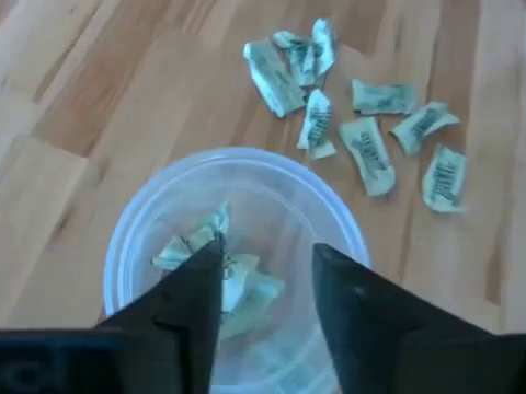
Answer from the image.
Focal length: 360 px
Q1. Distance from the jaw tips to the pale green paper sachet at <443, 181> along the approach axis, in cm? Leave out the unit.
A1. 17.0

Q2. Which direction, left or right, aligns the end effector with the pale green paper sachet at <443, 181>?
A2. right

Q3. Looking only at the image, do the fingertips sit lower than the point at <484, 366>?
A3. no

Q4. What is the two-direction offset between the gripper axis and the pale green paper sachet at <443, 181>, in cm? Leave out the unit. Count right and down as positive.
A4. 14.9, 2.5

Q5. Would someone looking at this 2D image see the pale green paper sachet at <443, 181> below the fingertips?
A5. no

